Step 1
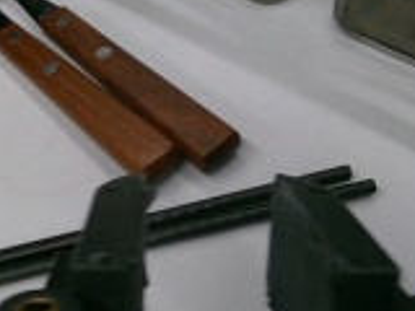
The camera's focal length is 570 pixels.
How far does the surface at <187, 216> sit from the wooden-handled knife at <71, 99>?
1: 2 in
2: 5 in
1: 2 in
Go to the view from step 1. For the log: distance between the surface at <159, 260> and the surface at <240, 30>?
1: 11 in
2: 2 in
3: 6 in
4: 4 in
4: 4 in
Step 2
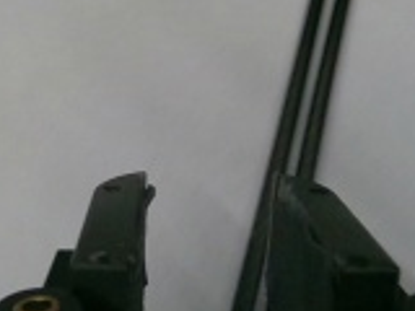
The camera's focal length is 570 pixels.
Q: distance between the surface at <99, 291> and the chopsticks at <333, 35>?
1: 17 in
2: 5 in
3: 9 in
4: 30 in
2: 5 in
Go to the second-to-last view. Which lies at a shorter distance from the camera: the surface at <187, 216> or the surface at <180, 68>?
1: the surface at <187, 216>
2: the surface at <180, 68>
1: the surface at <187, 216>
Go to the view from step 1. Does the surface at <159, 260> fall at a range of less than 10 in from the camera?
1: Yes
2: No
1: Yes
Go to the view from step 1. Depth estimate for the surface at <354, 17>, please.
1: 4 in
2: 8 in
2: 8 in
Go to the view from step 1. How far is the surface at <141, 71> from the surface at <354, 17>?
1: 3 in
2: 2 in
1: 3 in
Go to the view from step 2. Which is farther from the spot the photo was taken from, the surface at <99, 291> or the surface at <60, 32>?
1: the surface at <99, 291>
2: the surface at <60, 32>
2: the surface at <60, 32>
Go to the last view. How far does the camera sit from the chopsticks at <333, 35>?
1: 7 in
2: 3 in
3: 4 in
1: 7 in
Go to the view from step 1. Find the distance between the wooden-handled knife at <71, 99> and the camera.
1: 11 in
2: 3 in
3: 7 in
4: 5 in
3: 7 in
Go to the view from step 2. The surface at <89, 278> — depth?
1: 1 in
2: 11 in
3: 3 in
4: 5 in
3: 3 in
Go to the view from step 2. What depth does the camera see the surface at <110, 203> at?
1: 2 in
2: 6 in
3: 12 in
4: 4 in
4: 4 in
